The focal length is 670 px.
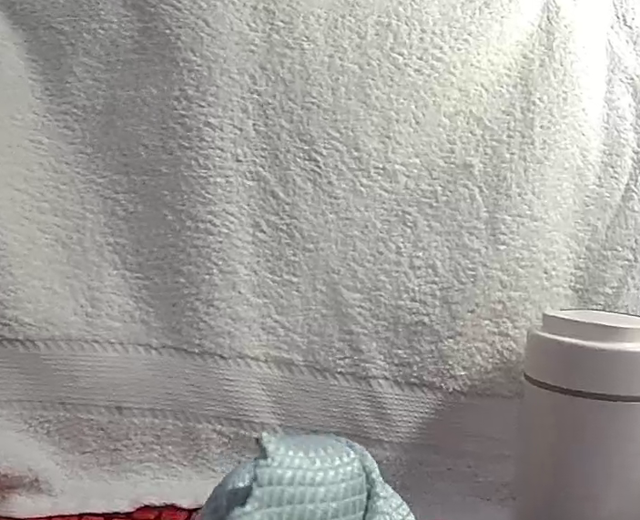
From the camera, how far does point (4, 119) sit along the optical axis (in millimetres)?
309

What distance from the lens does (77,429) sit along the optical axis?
1.010 feet

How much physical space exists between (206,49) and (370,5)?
84 mm

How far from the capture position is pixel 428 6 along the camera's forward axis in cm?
32.7

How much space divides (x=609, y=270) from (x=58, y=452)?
29.1 cm

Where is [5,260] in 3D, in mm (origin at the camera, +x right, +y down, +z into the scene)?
(-151, -6, 306)

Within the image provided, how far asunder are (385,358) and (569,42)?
19.4 cm

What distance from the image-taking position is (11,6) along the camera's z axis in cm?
31.6

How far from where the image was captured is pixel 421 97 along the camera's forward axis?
1.092ft

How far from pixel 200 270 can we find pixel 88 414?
0.089 metres

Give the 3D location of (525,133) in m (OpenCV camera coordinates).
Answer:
(0.103, -0.068, 0.332)

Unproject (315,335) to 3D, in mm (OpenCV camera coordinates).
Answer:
(-2, 38, 341)

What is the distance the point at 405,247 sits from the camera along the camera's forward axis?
1.112 feet

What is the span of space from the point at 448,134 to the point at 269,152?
0.088 meters

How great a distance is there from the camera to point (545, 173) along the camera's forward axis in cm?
33.2

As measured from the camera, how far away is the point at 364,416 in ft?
1.124

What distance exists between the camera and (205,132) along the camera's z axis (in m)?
0.332

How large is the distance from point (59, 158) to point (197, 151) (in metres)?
0.068
